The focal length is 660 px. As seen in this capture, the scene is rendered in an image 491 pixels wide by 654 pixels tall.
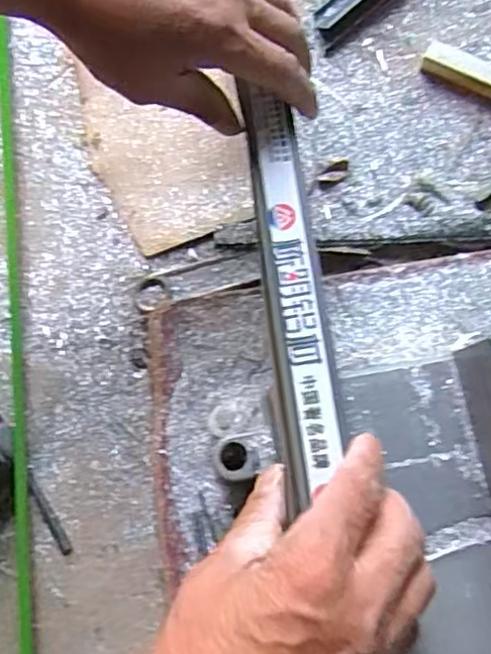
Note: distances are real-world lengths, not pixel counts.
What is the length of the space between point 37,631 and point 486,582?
0.946ft

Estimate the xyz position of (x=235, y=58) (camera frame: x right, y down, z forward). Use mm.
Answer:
(-5, -146, 346)

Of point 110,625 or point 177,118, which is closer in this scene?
point 110,625

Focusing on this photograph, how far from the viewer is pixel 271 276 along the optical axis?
0.37 metres

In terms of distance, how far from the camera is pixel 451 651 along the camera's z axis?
0.35 metres

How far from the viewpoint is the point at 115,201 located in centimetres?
52.1

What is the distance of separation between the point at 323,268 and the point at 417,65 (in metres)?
0.20

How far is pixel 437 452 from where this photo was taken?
372mm

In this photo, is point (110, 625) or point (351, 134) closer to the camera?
point (110, 625)

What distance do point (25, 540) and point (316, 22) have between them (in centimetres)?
45.7

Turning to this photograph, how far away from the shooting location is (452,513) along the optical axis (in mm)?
366

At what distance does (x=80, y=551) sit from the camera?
47.1 cm

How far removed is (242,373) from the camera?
0.46 m

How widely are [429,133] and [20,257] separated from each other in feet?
1.12

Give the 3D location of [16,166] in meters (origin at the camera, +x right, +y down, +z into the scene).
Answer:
(-0.186, -0.133, 0.538)

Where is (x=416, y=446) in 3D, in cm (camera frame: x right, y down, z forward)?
(9.5, 6.5, 37.3)

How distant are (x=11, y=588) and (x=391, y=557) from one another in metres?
0.29

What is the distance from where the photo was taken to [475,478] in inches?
14.49

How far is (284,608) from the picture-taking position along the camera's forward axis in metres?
0.27

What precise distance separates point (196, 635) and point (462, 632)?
158 millimetres
